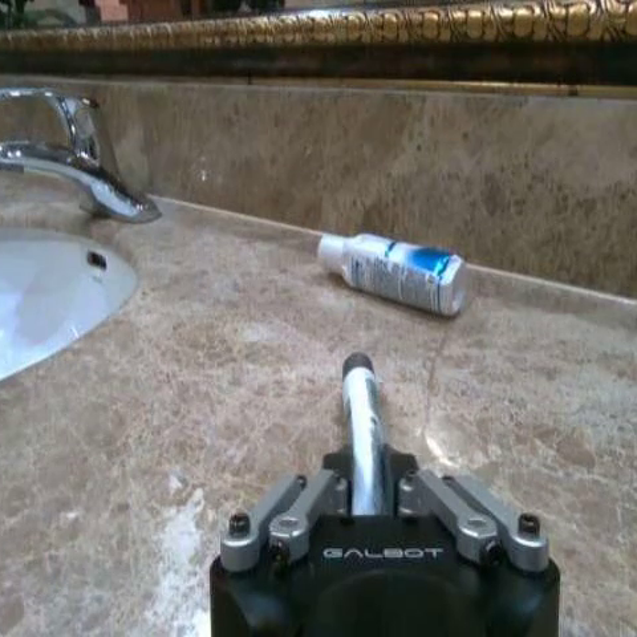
### How much does the tube measure along its longest side?
I'd put the tube at 142 mm.

### Which is further off, the tube or the chrome tap?
The chrome tap is farther.

### How far is it from the chrome tap over to the tube?
I'd say 439 mm.

